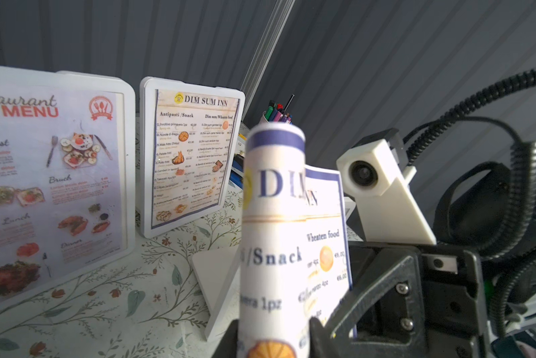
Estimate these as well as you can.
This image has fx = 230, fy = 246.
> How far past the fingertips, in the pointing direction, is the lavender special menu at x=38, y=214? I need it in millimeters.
Roughly 119 mm
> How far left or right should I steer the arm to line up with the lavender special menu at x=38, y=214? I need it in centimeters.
Left: 22.0 cm
